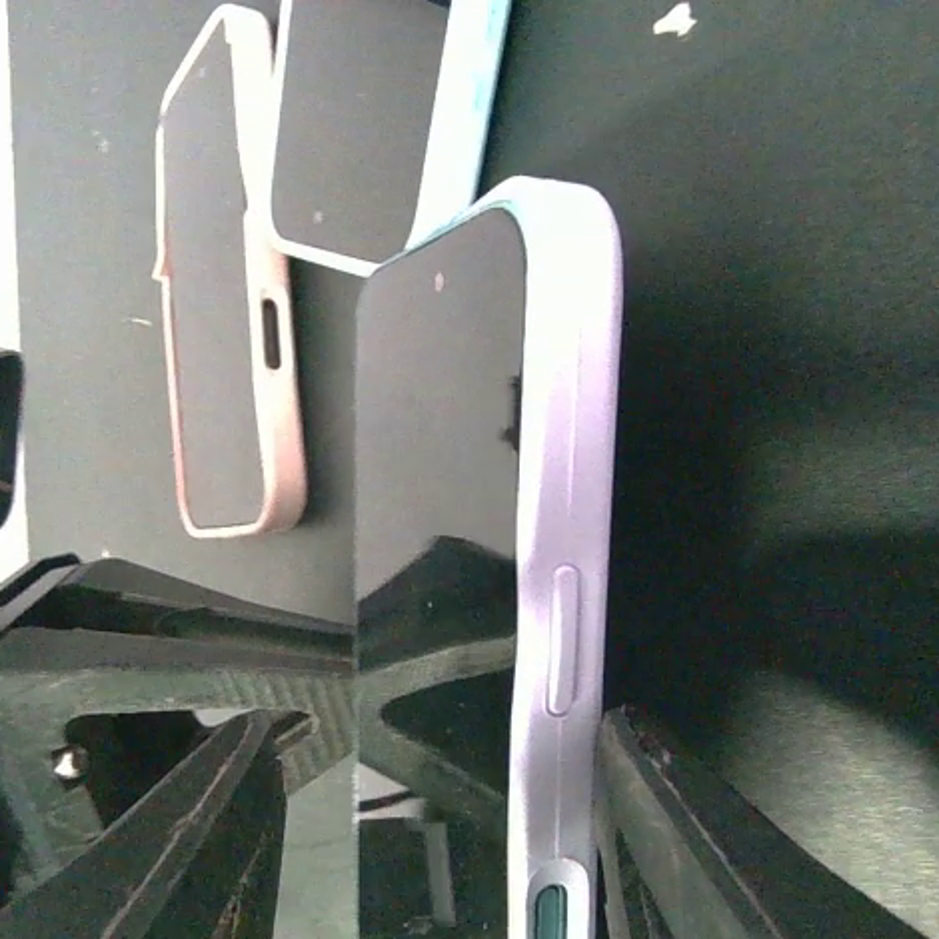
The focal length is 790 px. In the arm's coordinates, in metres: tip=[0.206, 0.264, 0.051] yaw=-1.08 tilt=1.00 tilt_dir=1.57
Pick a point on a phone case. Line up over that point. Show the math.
Phone case: pixel (572, 400)
Where the gripper would land: (473, 744)
Offset right in the image ≈ 0.014 m
Offset up in the image ≈ 0.043 m
Image right, in the arm's axes = (cos(yaw), sin(yaw)) = (cos(-1.08), sin(-1.08)) = (0.471, -0.882)
Image up, in the arm's axes = (-sin(yaw), cos(yaw)) = (0.882, 0.471)
Move = offset right × image right + offset up × image up = 0.014 × (0.471, -0.882) + 0.043 × (0.882, 0.471) = (0.045, 0.008) m
Target = tip + move = (0.206, 0.264) + (0.045, 0.008) = (0.251, 0.272) m
Distance to move = √(0.045² + 0.008²) = 0.046 m
Lined up before moving (within 0.02 m)? 0.046 ≥ 0.02, so no
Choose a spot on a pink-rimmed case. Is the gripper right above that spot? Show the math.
Pink-rimmed case: pixel (234, 280)
Where the gripper would land: (473, 744)
Offset right in the image ≈ -0.136 m
Offset up in the image ≈ 0.084 m
Image right, in the arm's axes = (cos(yaw), sin(yaw)) = (cos(-1.08), sin(-1.08)) = (0.471, -0.882)
Image up, in the arm's axes = (-sin(yaw), cos(yaw)) = (0.882, 0.471)
Move = offset right × image right + offset up × image up = -0.136 × (0.471, -0.882) + 0.084 × (0.882, 0.471) = (0.010, 0.160) m
Target = tip + move = (0.206, 0.264) + (0.010, 0.160) = (0.216, 0.424) m
Distance to move = √(0.010² + 0.160²) = 0.160 m
Lined up (within 0.02 m)? 0.160 ≥ 0.02, so no
